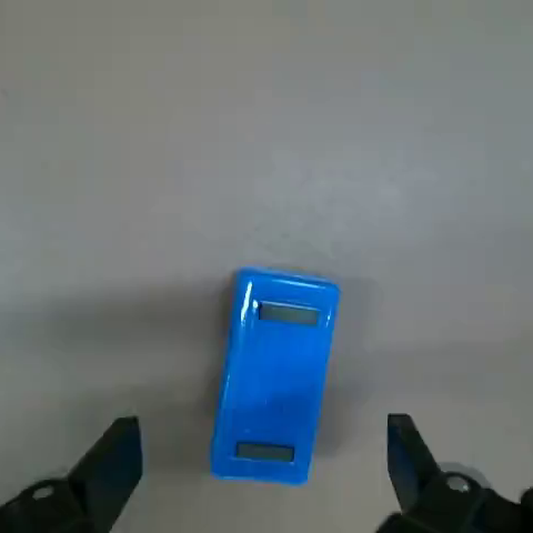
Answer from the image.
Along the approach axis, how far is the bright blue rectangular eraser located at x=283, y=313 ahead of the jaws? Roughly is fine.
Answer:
Approximately 6 cm.
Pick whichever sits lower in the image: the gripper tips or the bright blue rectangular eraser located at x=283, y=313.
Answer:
The gripper tips.
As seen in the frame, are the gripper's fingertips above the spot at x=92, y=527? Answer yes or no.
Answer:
Yes.
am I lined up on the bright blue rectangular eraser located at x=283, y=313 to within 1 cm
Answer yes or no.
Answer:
No
